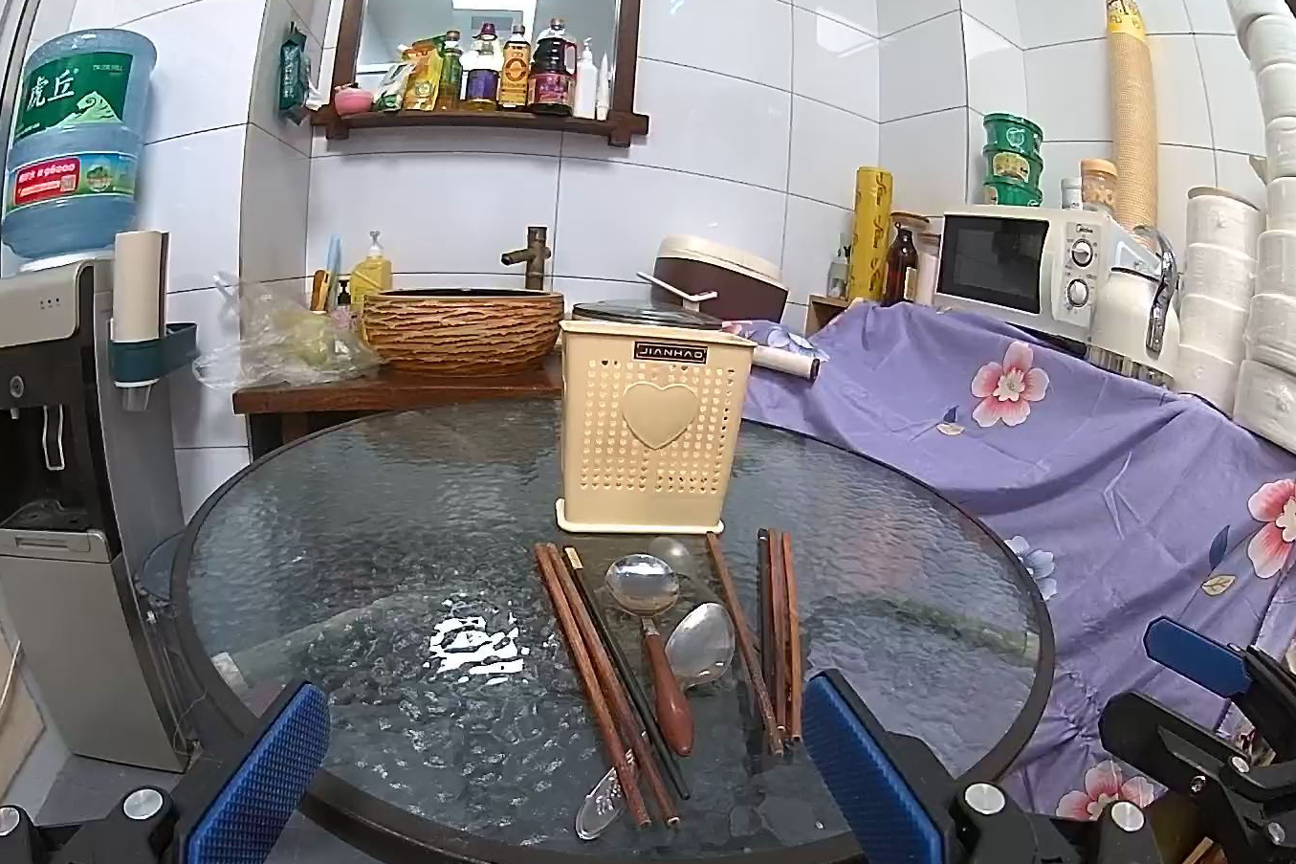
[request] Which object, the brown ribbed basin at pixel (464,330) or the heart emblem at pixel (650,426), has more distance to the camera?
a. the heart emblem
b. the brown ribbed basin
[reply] b. the brown ribbed basin
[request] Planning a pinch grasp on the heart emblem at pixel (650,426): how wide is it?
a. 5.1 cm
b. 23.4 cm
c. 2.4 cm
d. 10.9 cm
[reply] a. 5.1 cm
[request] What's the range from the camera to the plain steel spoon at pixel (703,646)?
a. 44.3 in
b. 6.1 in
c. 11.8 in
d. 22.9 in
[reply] c. 11.8 in
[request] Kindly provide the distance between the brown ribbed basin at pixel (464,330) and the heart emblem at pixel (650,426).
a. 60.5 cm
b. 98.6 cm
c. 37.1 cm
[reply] a. 60.5 cm
